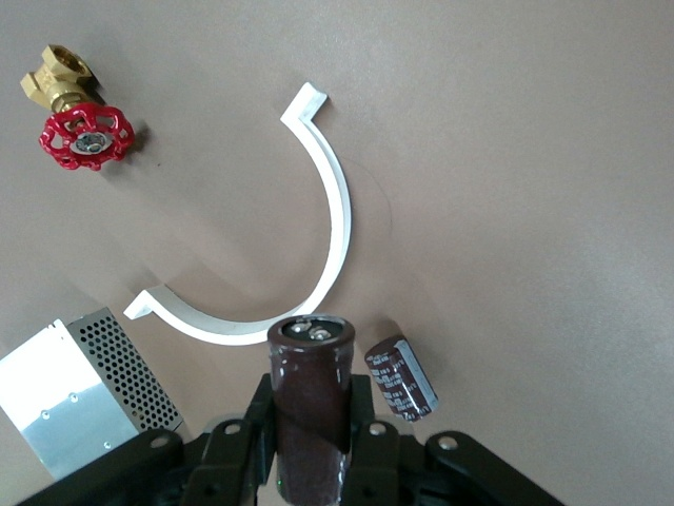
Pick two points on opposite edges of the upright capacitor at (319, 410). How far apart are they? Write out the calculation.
Physical size ≈ 2.4 cm
Edge pixels: (276, 410), (349, 410)
Size in pixels = 349 - 276 = 73 px
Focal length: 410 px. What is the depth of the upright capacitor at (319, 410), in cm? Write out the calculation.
Depth = focal length · physical size / size in pixels = 410 · 2.4 / 73 = 13.5 cm
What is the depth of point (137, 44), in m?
0.261
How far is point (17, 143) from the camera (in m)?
0.296
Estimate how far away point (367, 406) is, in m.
0.134
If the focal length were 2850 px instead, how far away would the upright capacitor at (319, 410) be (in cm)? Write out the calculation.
Depth = focal length · physical size / size in pixels = 2850 · 2.4 / 73 = 93.7 cm
